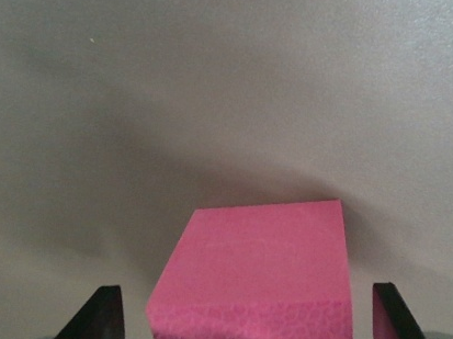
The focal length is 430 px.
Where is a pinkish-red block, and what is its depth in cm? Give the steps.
Location: (250, 307)
Edges: (147, 309), (350, 298)
Span in pixels = √((350 - 147)² + (309 - 298)²) = 203 px
Real span ≈ 5.8 cm
Distance = focal length · real span / span in pixels = 430 · 5.8 / 203 = 12.3 cm
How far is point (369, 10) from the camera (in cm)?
14.6
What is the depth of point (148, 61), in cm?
15.7
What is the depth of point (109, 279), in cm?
19.3
